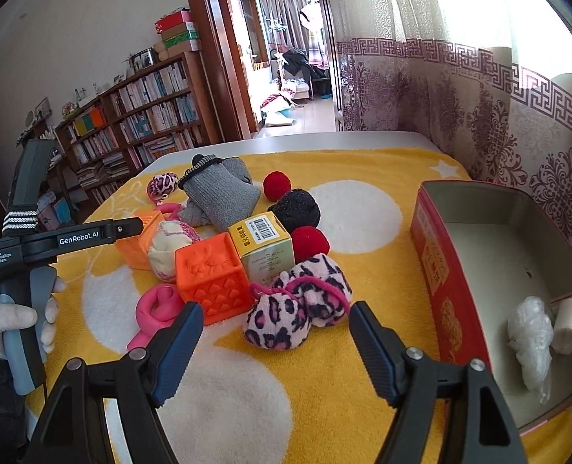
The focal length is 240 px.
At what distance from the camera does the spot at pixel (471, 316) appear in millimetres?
106 mm

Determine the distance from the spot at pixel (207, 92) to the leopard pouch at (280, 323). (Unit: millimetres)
1761 mm

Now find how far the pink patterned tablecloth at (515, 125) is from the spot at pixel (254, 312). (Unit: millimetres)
I don't see a pink patterned tablecloth.

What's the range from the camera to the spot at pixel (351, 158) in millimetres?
410 mm

